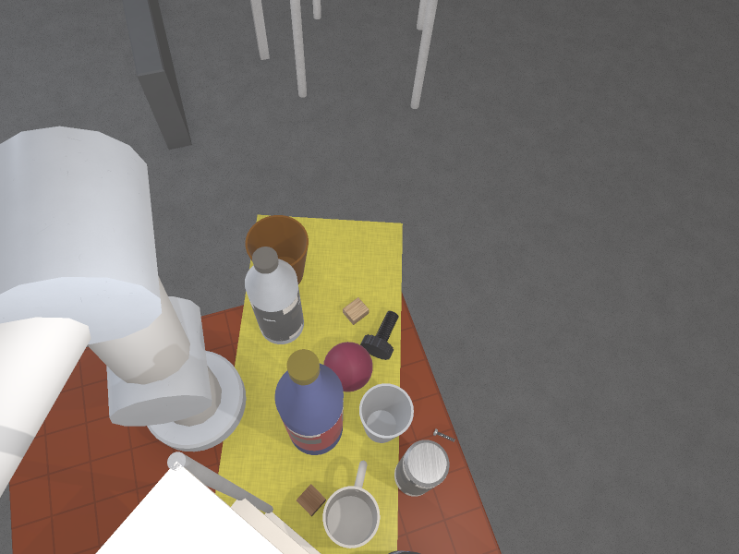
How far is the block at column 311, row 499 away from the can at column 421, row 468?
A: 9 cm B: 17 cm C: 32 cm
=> B
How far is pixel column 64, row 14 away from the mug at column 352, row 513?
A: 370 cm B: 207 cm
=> B
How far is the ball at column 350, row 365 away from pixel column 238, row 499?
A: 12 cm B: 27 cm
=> B
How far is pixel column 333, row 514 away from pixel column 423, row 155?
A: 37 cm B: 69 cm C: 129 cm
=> C
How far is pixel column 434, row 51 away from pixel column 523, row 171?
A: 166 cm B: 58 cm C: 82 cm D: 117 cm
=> B
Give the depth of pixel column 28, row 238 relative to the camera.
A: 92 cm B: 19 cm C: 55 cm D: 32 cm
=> D
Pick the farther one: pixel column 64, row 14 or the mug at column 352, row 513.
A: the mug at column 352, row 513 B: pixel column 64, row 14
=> B
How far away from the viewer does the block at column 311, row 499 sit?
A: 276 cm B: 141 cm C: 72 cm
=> C
